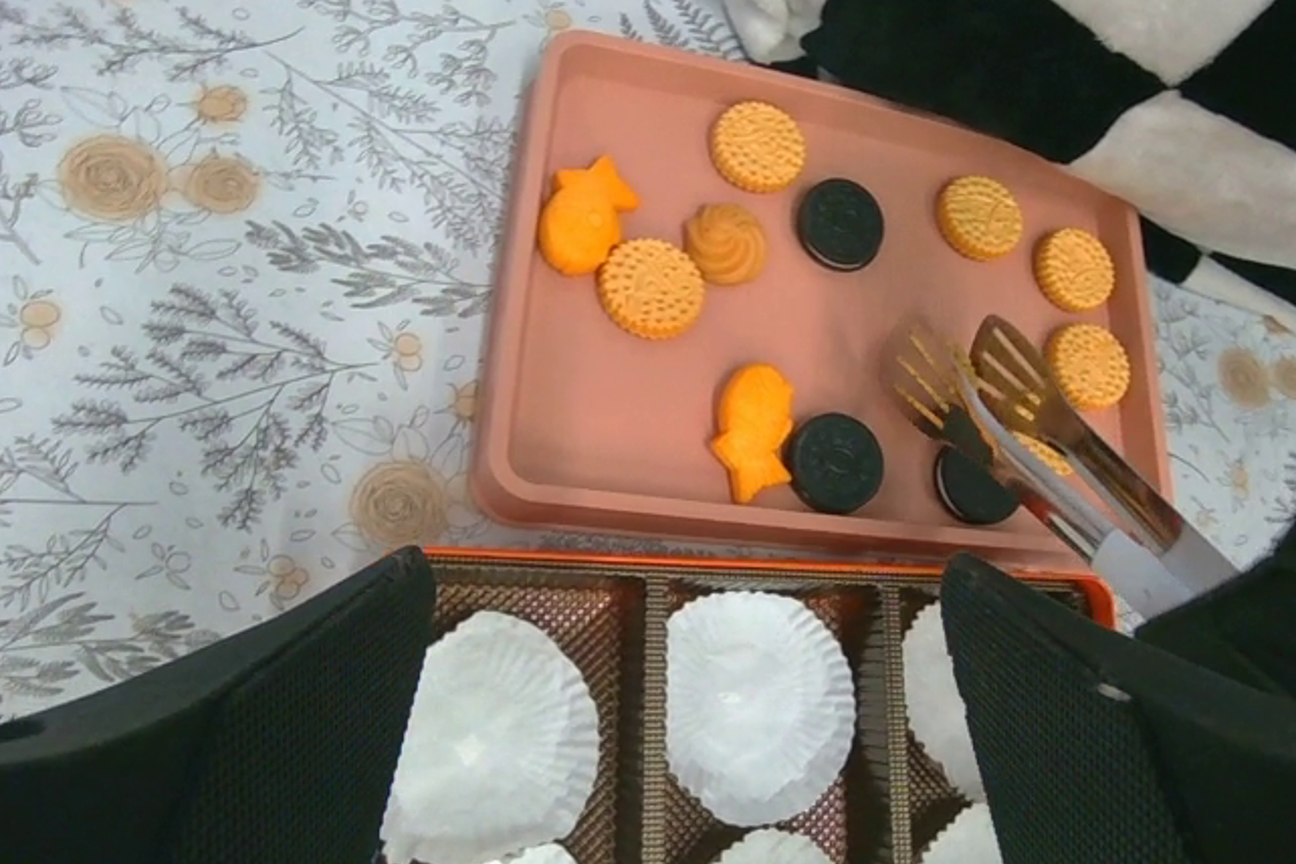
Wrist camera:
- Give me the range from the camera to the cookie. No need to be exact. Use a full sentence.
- The cookie has a depth from the camera of 17 in.
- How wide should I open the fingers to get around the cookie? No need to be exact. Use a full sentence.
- The true width of the cookie is 2 in.
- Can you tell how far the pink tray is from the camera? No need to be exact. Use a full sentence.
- The z-distance from the camera to the pink tray is 15 in.
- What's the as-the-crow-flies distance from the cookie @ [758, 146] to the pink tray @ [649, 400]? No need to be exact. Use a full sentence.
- The pink tray lies at a distance from the cookie of about 6 in.
